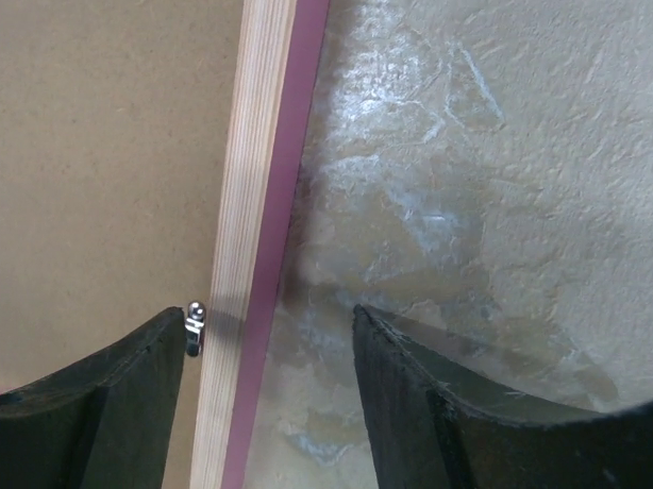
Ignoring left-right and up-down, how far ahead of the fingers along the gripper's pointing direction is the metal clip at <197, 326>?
0.013 m
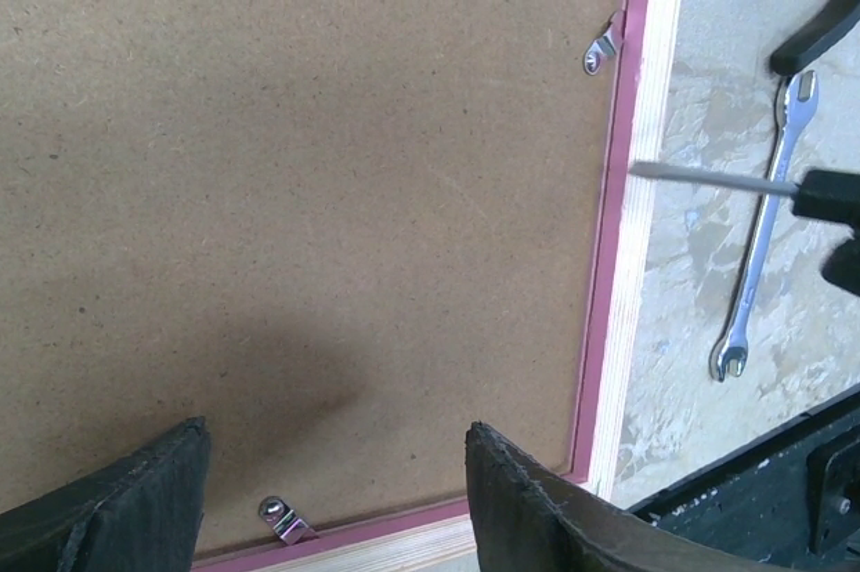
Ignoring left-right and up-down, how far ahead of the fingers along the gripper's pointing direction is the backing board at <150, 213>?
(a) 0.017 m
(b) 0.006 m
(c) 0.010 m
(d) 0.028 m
(d) 0.028 m
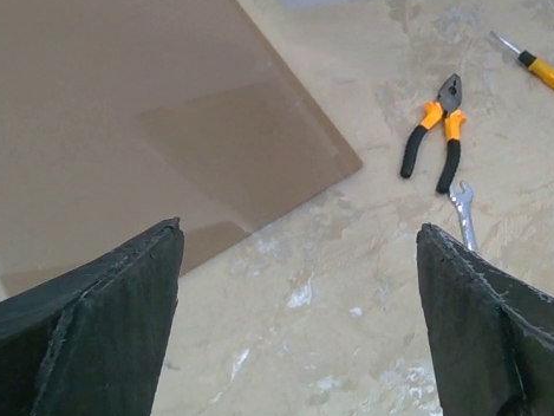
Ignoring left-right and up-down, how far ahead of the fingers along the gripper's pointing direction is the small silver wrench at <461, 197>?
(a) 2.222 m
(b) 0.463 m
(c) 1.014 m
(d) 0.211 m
(d) 0.211 m
